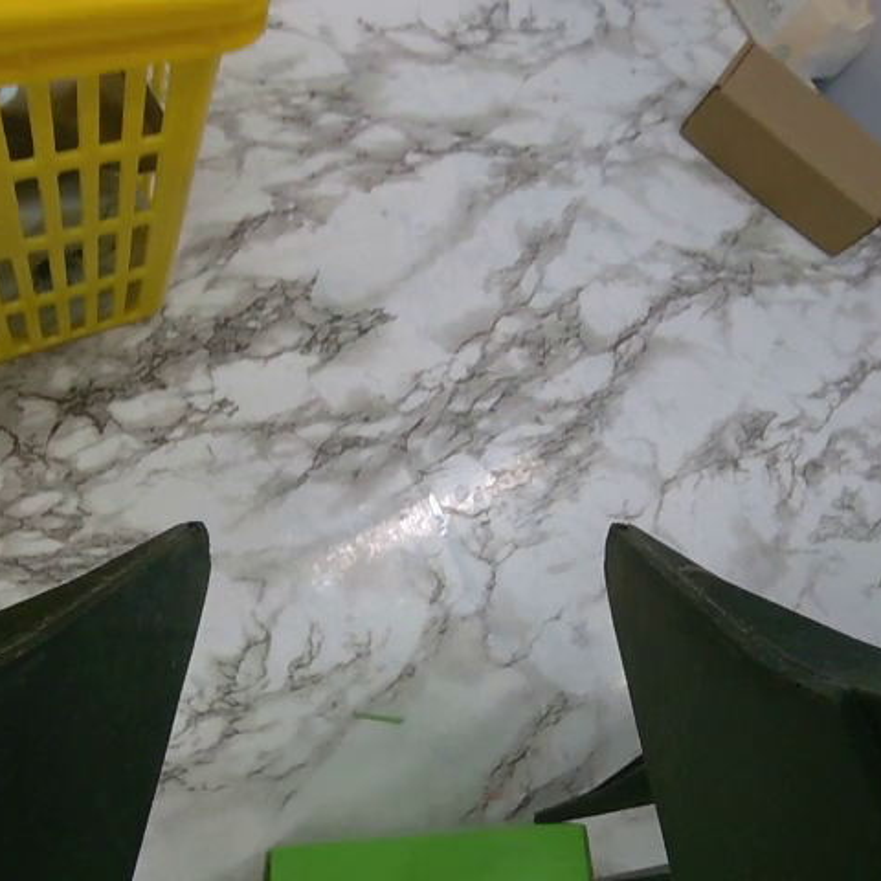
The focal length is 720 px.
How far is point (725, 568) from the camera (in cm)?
49.1
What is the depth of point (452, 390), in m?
0.471
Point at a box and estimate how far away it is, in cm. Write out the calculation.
Pixel: (773, 136)
Edge pixels: (759, 201), (834, 105)
Size in pixels = sqrt((834 - 759)^2 + (201 - 105)^2) = 122 px
Actual size ≈ 10.5 cm
Depth = focal length * actual size / size in pixels = 720 * 10.5 / 122 = 62.0 cm
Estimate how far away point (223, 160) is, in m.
0.476
